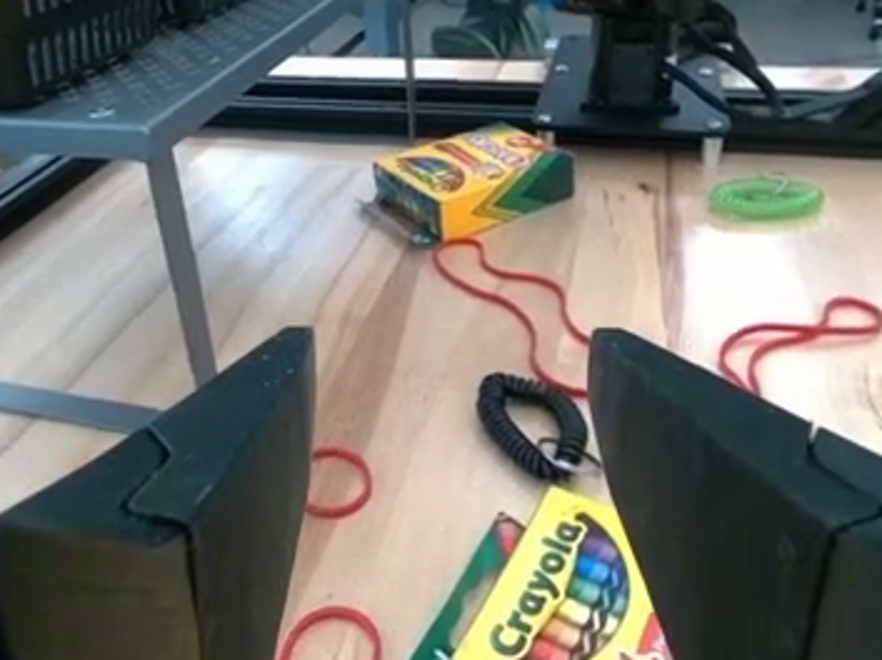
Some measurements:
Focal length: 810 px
Does going left move the gripper away from the black coil located at (508, 388)? (yes/no)
Yes

Which vertical direction in the frame moves the gripper toward the black coil located at (508, 388)?
Down

Are my jaws positioned on the right of the yellow-and-green crayon box located at (463, 183)? (yes/no)
No

Which direction in the image, down or up, should the yellow-and-green crayon box located at (463, 183) be moved toward the black coil located at (508, 388)?
Down

